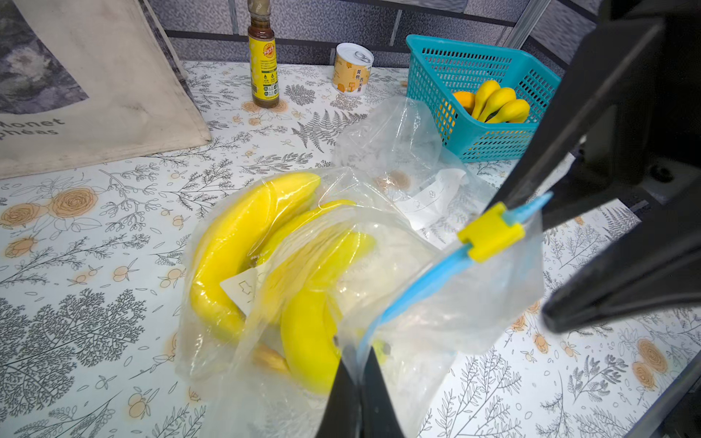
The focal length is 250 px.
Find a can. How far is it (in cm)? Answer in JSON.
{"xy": [354, 57], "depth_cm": 46.9}
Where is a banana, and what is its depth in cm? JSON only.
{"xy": [266, 207], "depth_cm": 21.1}
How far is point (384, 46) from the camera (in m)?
0.61
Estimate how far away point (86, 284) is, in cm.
23.3
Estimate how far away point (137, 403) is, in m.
0.20
